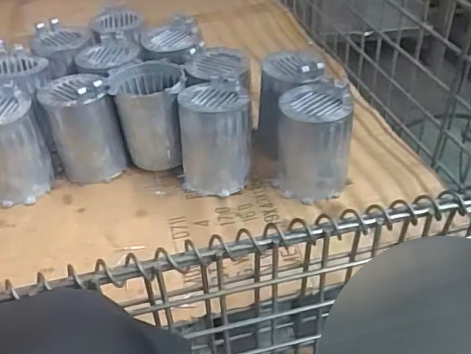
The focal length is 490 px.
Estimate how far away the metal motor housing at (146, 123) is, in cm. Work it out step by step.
Endpoints: (147, 61), (147, 171)
Actual size ≈ 14.4 cm
Apparent size = 171 − 61 = 110 px
Distance = focal length × actual size / apparent size = 490 × 14.4 / 110 = 64.1 cm
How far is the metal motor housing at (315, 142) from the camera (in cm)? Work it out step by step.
Endpoints: (316, 82), (313, 202)
Actual size ≈ 14.7 cm
Apparent size = √((316 − 313)² + (202 − 82)²) = 120 px
Distance = focal length × actual size / apparent size = 490 × 14.7 / 120 = 60.0 cm
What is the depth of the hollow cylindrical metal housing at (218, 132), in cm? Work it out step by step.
Endpoints: (214, 81), (222, 197)
Actual size ≈ 14.5 cm
Apparent size = √((222 − 214)² + (197 − 81)²) = 116 px
Distance = focal length × actual size / apparent size = 490 × 14.5 / 116 = 61.2 cm
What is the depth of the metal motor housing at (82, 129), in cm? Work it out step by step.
Endpoints: (68, 75), (103, 182)
Actual size ≈ 14.6 cm
Apparent size = √((103 − 68)² + (182 − 75)²) = 113 px
Distance = focal length × actual size / apparent size = 490 × 14.6 / 113 = 63.3 cm
